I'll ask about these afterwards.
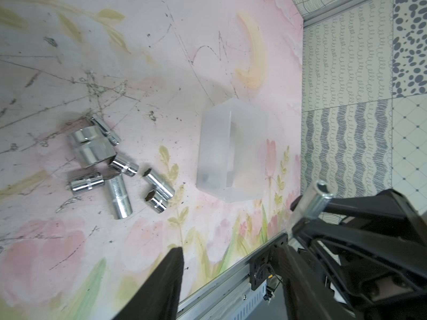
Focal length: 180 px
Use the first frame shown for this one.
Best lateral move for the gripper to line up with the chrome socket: left.
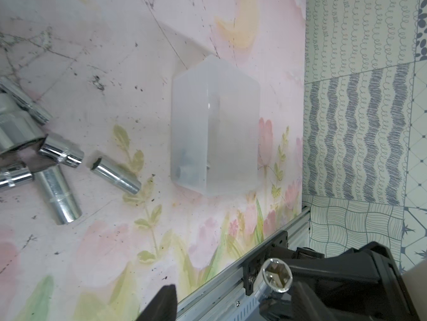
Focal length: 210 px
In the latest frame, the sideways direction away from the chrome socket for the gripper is right.
